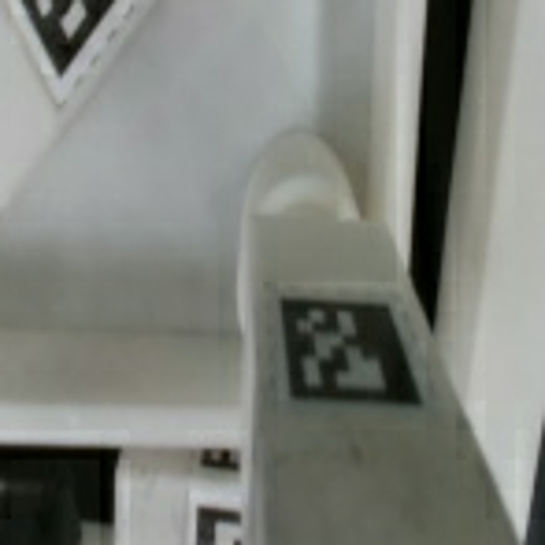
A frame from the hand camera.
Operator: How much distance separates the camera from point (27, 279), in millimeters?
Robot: About 167 mm.
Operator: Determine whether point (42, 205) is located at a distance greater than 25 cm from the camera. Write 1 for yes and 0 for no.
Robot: 0
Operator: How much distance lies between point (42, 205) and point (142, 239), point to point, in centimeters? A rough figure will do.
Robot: They're about 3 cm apart.
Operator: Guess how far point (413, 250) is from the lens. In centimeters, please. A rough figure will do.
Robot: I'd estimate 17 cm.
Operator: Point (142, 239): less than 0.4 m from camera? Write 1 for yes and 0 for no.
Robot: 1
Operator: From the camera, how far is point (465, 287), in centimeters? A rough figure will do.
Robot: Estimated at 15 cm.
